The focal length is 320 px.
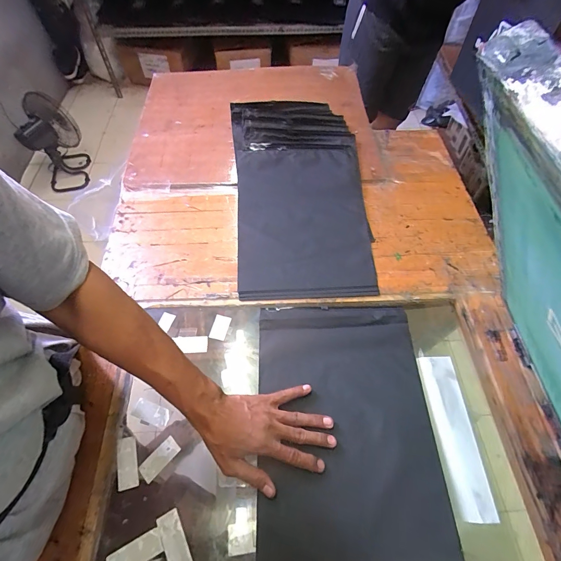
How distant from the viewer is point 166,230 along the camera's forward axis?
62.2 cm

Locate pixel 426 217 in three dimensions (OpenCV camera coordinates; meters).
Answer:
(0.301, -0.129, 0.652)

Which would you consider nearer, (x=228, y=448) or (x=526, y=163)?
(x=526, y=163)

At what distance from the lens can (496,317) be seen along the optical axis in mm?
536

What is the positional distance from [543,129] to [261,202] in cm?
52.9

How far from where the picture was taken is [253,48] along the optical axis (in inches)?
70.48

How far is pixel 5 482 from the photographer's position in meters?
0.28

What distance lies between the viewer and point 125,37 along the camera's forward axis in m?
1.83

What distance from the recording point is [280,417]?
0.43 metres

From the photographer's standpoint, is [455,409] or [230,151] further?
[230,151]

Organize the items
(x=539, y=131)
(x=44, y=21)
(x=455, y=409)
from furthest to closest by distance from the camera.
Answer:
(x=44, y=21) > (x=455, y=409) > (x=539, y=131)

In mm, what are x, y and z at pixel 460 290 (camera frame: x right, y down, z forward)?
(323, 17, 569)

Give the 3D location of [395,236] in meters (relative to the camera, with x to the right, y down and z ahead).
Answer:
(0.228, -0.087, 0.627)

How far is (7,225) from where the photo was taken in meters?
0.27

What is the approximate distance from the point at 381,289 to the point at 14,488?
21.08 inches

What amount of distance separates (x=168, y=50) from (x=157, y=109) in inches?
55.71

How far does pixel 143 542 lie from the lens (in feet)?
1.27

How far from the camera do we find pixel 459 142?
1892 mm

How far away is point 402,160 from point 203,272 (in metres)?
0.53

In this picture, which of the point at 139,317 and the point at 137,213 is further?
the point at 137,213

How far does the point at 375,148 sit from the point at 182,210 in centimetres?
46.8

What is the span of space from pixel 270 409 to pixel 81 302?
274mm

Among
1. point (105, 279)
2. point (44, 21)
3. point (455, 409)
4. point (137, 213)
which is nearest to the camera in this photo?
point (105, 279)
